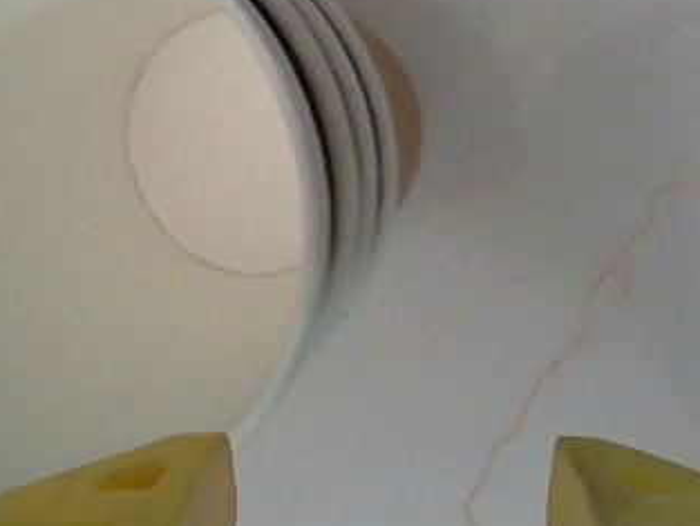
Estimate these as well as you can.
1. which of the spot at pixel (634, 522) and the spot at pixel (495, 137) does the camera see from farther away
spot at pixel (495, 137)
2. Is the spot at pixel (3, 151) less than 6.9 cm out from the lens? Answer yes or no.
No
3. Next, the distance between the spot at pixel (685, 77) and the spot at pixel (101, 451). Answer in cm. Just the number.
16.1
